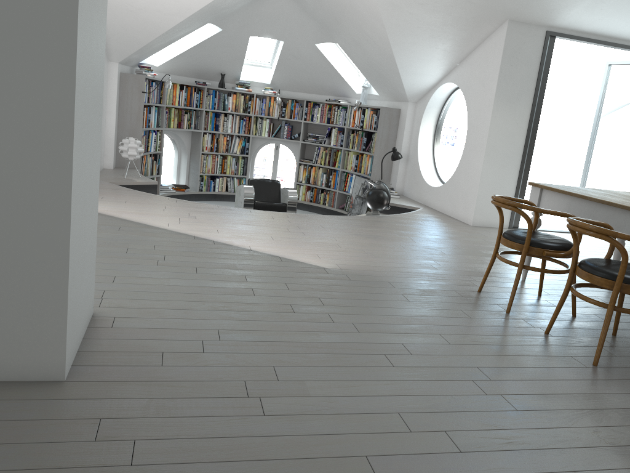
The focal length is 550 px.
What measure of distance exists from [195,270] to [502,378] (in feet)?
6.71

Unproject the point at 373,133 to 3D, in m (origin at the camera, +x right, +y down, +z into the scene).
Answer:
(1.00, -1.49, 9.35)

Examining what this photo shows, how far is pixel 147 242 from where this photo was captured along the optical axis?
13.8 feet

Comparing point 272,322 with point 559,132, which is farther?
point 559,132

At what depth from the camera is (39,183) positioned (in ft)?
6.36

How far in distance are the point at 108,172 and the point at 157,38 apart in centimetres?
192

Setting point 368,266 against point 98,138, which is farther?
point 368,266

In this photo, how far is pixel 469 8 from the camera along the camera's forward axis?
611cm

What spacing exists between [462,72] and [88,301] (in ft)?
19.9

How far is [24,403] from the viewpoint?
1.93 metres

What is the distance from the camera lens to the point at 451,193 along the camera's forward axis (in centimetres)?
731

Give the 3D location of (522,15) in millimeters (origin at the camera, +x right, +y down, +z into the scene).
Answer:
(2373, -2334, 6233)

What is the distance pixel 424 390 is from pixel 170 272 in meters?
1.88

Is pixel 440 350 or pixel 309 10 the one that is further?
pixel 309 10

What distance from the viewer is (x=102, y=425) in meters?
1.86

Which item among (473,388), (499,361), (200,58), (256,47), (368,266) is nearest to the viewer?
(473,388)

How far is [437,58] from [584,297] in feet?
16.2

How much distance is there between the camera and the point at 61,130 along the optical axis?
6.30 ft

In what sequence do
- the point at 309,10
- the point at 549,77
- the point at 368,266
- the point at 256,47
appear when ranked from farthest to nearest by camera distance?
the point at 256,47 > the point at 549,77 > the point at 309,10 > the point at 368,266

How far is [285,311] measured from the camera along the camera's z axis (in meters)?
3.12

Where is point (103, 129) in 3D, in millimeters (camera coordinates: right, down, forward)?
(-2898, -1248, 7479)

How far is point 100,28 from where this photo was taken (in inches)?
92.5

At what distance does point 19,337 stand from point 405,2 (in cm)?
533
